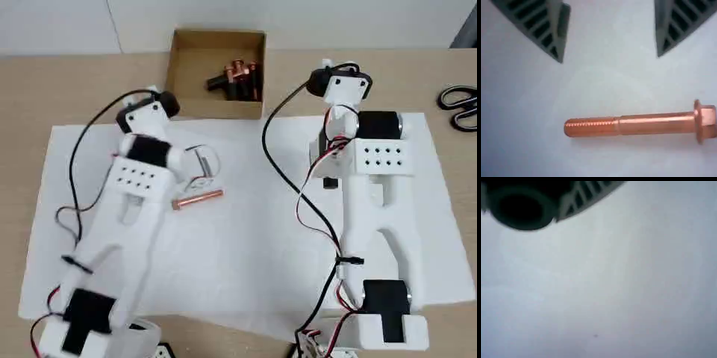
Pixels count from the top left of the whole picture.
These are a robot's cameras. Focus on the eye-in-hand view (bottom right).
I'd like the distance from the camera to the surface at column 710, row 213. In cm, please. No need to be exact.
Answer:
I'd estimate 21 cm.
What distance separates the surface at column 698, row 319 from the camera? In cm, please. No need to be exact.
Answer:
24 cm or so.
What is the true 3D distance from the surface at column 670, row 330 to the surface at column 710, row 213? In cm, please. No need to be exact.
Answer:
They're about 17 cm apart.
